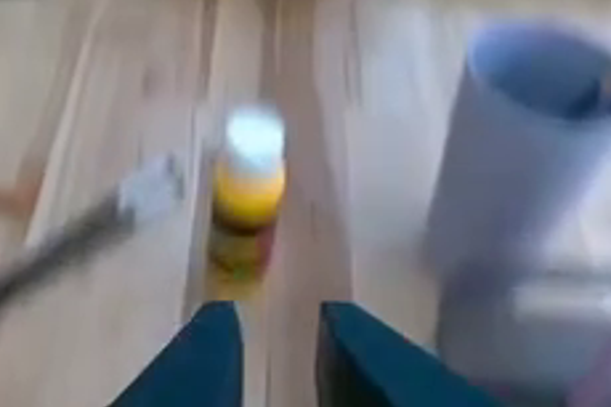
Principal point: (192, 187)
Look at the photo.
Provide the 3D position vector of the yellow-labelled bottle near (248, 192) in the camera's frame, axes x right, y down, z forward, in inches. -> (0.7, 0.2, 15.3)
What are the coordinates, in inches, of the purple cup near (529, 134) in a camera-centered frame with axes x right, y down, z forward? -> (5.2, -0.8, 14.0)
